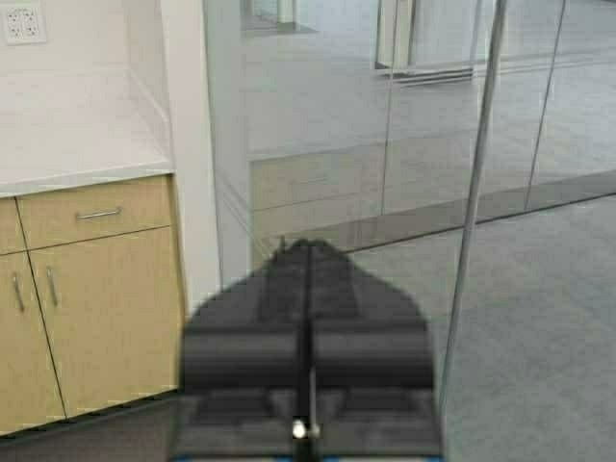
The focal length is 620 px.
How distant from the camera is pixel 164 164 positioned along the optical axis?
4.655 ft

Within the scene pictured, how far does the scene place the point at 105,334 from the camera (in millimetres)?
1564

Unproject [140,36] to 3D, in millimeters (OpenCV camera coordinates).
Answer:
(-478, -466, 1557)

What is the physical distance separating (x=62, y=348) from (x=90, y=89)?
2.497 feet

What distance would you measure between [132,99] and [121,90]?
0.057 meters

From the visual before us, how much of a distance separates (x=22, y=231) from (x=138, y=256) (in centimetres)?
26.5

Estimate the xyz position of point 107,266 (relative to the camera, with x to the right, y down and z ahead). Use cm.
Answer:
(-53.4, 11.4, 148.7)

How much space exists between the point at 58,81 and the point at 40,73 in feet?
0.160

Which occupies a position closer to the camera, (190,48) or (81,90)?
(190,48)

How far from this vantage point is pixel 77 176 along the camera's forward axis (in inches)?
52.95

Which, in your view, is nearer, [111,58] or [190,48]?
[190,48]

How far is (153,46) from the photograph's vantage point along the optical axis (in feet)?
4.593

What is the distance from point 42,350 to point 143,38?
809 mm

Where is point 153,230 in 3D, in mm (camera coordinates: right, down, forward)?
(-426, 28, 1500)

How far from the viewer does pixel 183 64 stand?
1319 mm

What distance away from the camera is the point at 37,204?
53.28 inches

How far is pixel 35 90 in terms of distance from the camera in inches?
68.78

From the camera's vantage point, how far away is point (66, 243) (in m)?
1.422

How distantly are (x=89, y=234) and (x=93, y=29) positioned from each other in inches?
26.26

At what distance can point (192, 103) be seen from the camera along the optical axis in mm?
1362
